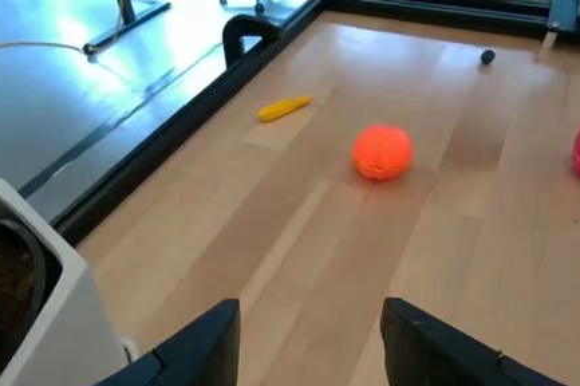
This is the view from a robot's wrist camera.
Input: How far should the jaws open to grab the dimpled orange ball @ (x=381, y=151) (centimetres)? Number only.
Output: 5.1
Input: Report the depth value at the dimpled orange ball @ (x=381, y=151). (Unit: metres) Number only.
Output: 0.368
